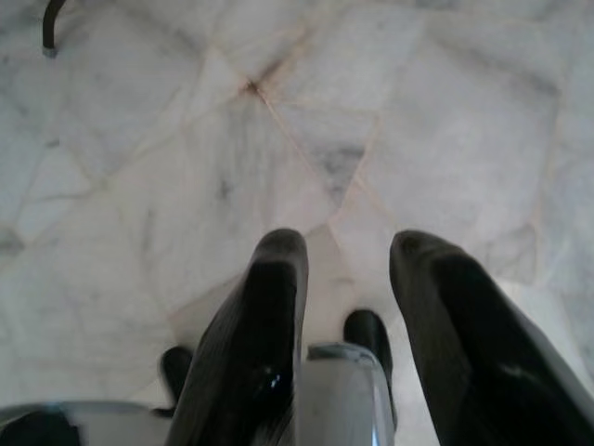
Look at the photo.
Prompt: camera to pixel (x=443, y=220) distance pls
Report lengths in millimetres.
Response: Depth: 638 millimetres.

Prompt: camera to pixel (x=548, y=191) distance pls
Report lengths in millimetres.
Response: Depth: 617 millimetres.

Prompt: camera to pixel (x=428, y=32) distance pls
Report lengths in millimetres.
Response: Depth: 707 millimetres.

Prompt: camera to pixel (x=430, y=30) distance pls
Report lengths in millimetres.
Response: Depth: 707 millimetres.

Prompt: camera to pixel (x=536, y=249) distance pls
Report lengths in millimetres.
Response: Depth: 605 millimetres.

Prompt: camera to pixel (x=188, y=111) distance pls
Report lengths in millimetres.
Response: Depth: 782 millimetres.

